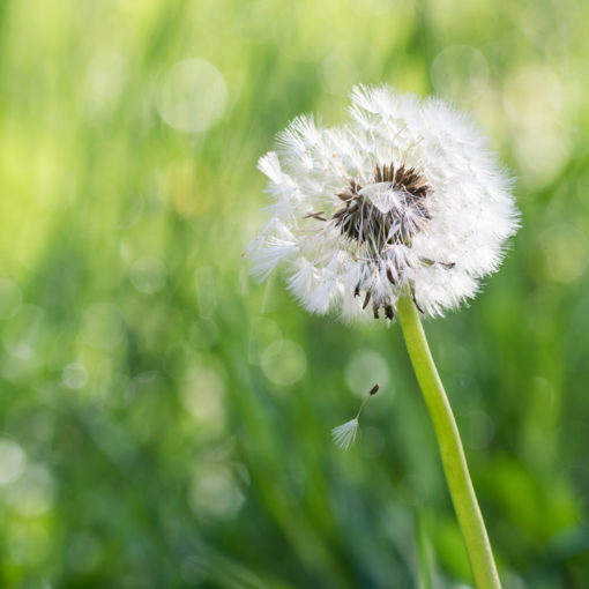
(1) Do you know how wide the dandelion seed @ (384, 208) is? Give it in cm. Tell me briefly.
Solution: Probably around 4.1 cm.
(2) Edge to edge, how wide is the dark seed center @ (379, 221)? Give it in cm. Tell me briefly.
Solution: 1.5 cm or so.
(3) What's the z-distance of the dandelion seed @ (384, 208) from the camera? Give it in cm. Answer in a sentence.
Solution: It's about 18.3 cm away.
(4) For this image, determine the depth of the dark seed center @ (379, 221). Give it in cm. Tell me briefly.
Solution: About 18.5 cm.
